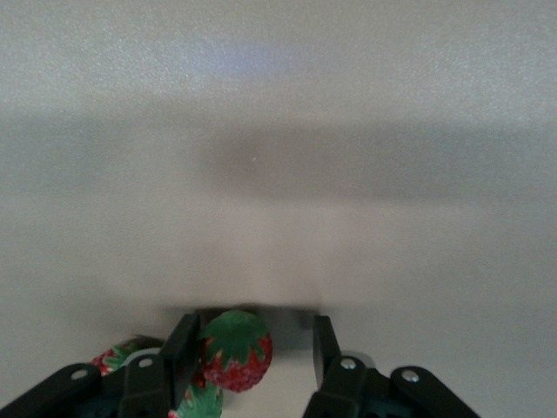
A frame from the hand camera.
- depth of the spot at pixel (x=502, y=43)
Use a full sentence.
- The distance between the lens and the spot at pixel (x=502, y=43) is 4.8 inches.
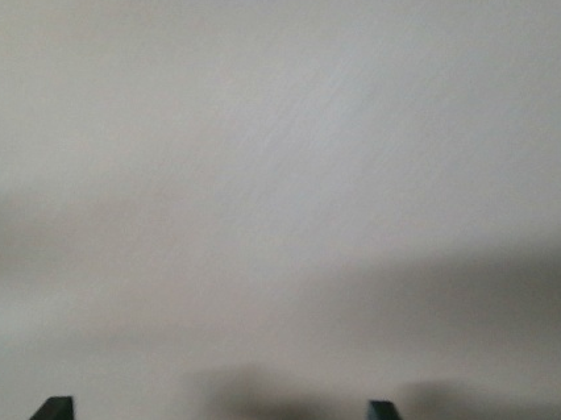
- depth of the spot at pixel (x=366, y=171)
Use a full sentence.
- The distance between the lens and the spot at pixel (x=366, y=171) is 7.3 inches.
